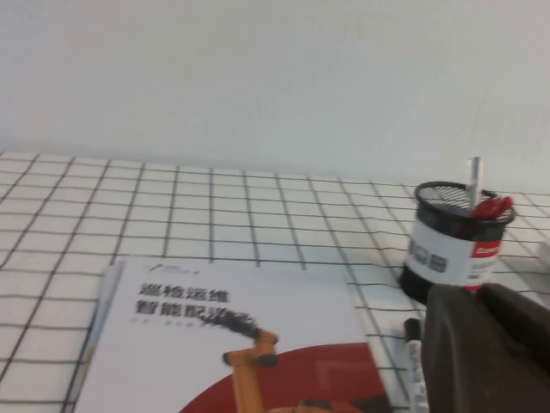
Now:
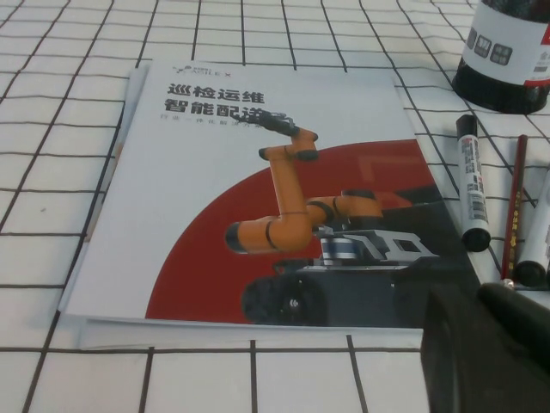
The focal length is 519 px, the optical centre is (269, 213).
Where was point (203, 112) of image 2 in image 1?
[171, 313]
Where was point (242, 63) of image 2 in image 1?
[210, 258]
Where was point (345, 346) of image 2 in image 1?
out of view
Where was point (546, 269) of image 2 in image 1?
out of view
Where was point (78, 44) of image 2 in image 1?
[58, 238]
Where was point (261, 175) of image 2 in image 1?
[224, 383]
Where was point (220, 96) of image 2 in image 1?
[188, 296]
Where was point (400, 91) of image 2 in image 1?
[352, 289]
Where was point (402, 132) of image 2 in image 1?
[354, 334]
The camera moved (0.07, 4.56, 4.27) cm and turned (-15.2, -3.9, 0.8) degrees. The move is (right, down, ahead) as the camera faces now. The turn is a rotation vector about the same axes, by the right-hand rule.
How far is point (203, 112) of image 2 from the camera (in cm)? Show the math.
In image 1: (171, 313)
Lens distortion: small
With the camera's turn undone = (171, 313) rotated by (15.2, 3.9, -0.8) degrees = (209, 175)
Shift in y = 175 − 112 = 63 px
Pixels from centre = 175 − 213 = -38 px
Depth = (focal length × move down − pixels from centre × move ahead) / shift = (519 × 4.56 − (-38) × 4.27) / 63 = (2366.64 − (-162.26)) / 63 = 2528.9 / 63 = 40.1 cm
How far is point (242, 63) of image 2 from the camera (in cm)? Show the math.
In image 1: (210, 258)
Lens distortion: small
With the camera's turn undone = (210, 258) rotated by (15.2, 3.9, -0.8) degrees = (245, 120)
Shift in y = 120 − 63 = 57 px
Pixels from centre = 120 − 213 = -93 px
Depth = (focal length × move down − pixels from centre × move ahead) / shift = (519 × 4.56 − (-93) × 4.27) / 57 = (2366.64 − (-397.11)) / 57 = 2763.75 / 57 = 48.5 cm
